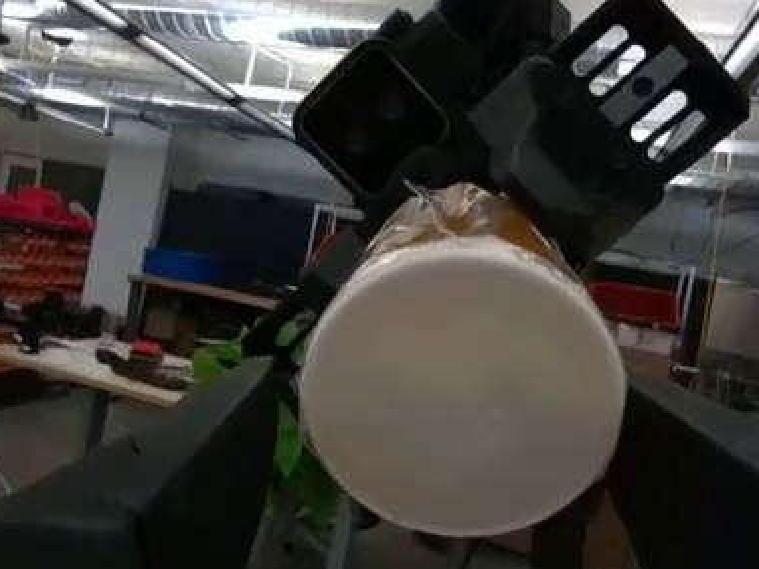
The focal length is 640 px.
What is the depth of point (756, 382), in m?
5.052
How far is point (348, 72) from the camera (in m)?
0.235
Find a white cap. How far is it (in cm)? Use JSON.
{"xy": [465, 390], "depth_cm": 9.2}
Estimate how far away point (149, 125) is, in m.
5.448
